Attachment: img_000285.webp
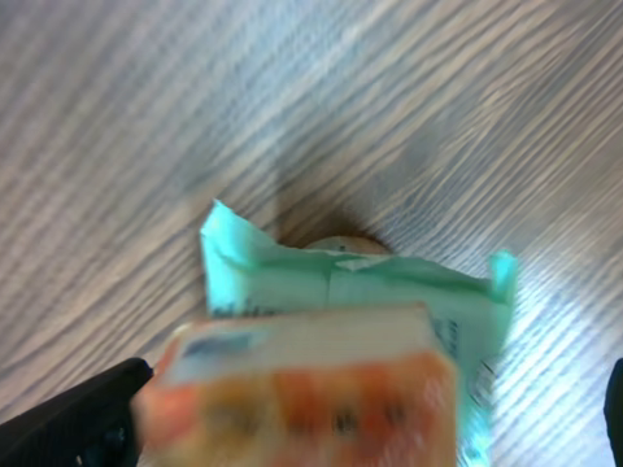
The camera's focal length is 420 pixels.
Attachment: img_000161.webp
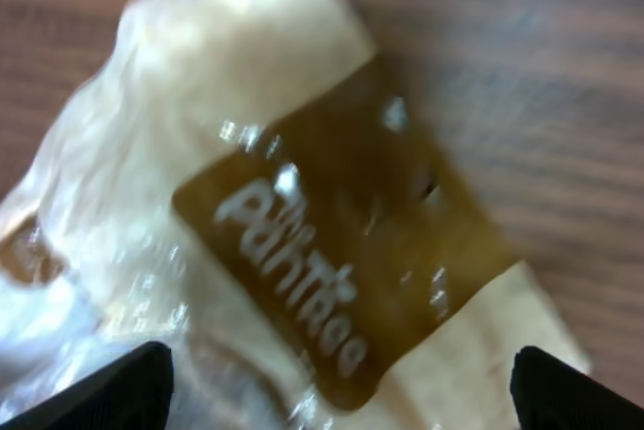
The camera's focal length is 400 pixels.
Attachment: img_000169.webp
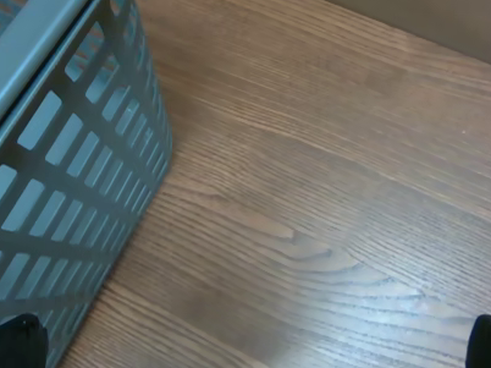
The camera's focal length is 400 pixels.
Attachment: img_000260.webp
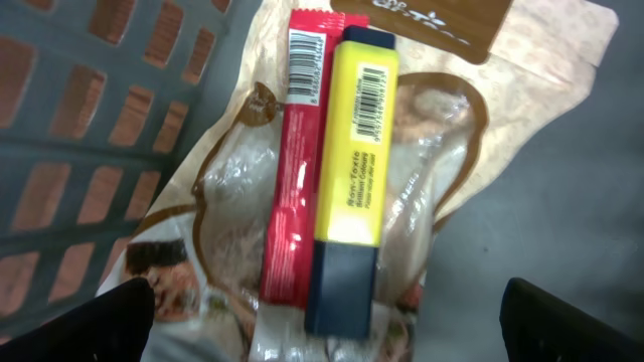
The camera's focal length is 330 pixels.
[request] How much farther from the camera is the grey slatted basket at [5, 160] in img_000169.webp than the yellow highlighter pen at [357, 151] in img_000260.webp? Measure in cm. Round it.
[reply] 3 cm.
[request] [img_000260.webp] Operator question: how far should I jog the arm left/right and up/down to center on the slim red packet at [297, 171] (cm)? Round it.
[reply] Left by 1 cm, then up by 2 cm.
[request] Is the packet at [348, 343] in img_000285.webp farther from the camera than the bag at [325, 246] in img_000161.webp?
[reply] No.
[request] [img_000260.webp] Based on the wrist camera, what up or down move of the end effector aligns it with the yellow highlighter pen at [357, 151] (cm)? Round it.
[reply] Up by 3 cm.
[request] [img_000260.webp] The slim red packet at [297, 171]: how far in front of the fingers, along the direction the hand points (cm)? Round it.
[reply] 5 cm.
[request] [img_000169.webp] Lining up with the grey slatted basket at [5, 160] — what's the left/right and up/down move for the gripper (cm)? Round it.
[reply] Left by 9 cm, then up by 2 cm.
